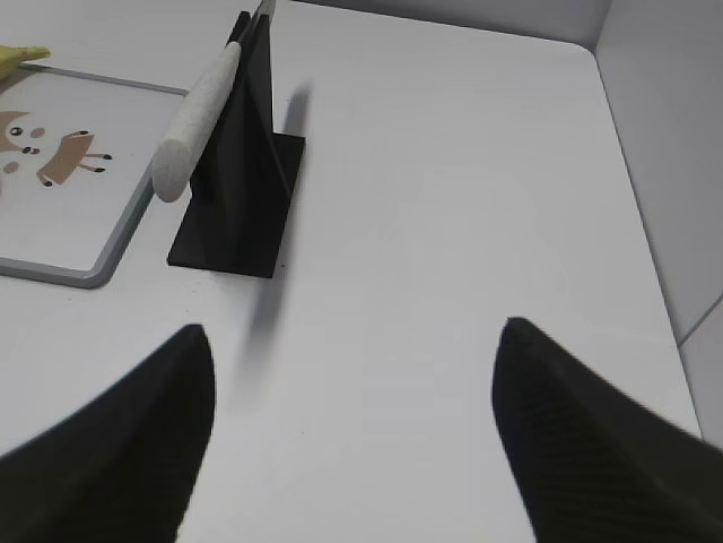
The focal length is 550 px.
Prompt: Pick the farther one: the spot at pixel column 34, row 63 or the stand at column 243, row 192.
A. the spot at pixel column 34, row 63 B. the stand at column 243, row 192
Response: A

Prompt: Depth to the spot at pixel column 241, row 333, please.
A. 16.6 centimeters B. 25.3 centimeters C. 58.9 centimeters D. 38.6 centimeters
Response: D

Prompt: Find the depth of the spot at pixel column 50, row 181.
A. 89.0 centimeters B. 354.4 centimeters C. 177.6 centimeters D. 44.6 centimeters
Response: D

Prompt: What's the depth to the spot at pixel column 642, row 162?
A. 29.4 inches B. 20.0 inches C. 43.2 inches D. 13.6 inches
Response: B

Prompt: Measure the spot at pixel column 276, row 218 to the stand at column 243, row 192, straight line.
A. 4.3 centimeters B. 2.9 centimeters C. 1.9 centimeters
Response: A

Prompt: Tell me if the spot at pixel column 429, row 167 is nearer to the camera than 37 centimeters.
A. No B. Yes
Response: A

